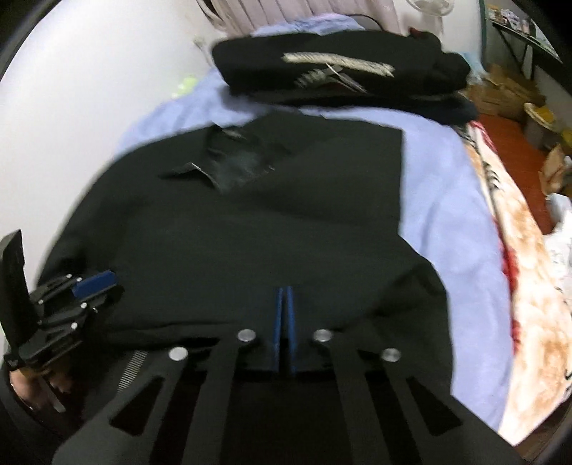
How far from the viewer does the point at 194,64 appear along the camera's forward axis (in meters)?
0.942

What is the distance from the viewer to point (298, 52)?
0.253 m

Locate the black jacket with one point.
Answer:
[257,229]

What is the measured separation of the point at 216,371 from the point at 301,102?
383 millimetres

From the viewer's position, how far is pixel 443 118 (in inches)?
9.57

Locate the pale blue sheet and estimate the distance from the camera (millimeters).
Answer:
(443, 186), 190 millimeters

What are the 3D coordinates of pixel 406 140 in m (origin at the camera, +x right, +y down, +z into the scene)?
(0.159, -0.131, 0.234)

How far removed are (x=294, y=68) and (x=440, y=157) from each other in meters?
0.247

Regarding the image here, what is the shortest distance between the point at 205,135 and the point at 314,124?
19.4 centimetres

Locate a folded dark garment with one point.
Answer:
(340,72)

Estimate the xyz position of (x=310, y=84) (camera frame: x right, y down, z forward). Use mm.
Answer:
(39, -243, 277)

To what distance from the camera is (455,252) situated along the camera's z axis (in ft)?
0.514

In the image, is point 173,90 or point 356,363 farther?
point 173,90

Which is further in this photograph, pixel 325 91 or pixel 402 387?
pixel 325 91

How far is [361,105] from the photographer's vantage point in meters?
0.283

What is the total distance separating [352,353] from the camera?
0.070 m

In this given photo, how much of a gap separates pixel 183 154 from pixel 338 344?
0.366 metres

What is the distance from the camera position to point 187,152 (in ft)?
1.057

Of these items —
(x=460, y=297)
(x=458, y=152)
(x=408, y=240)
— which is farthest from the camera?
(x=458, y=152)

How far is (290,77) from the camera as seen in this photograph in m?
0.276
